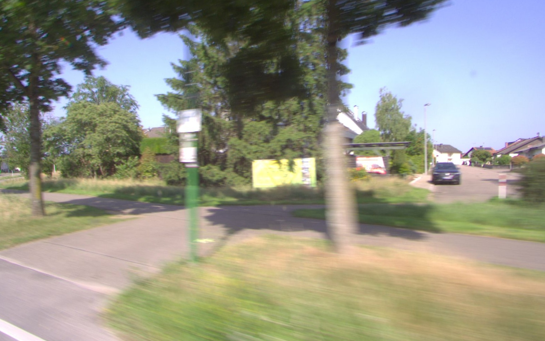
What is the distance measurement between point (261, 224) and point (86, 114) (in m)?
25.2

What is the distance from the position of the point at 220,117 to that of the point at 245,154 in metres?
2.56

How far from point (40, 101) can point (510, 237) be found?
11285 mm

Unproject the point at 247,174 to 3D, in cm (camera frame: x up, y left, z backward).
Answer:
(-19, 143, -1907)

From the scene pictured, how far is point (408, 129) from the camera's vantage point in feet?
151

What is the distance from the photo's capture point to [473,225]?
7421mm

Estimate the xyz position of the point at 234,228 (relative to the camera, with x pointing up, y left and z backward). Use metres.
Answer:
(-1.21, 0.82, -7.15)

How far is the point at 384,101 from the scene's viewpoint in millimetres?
46026

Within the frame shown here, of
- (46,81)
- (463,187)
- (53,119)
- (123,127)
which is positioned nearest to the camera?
(46,81)

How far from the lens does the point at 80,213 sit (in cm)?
893

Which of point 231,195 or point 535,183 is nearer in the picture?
point 535,183

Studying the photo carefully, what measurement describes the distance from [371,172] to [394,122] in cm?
2808

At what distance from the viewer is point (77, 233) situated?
698cm

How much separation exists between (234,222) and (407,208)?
4.88m

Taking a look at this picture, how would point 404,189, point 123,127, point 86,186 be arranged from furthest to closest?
1. point 123,127
2. point 86,186
3. point 404,189

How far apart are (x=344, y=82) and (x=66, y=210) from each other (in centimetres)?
836

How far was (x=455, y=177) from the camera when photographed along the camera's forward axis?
79.3 feet

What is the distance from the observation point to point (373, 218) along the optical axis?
821 centimetres

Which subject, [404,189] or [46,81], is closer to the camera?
[46,81]

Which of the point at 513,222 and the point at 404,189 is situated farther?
the point at 404,189

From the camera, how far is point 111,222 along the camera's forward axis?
8139 millimetres

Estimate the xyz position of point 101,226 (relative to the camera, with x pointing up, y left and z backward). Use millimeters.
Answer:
(-1260, 4030, -7668)

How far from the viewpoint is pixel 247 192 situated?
14627 millimetres
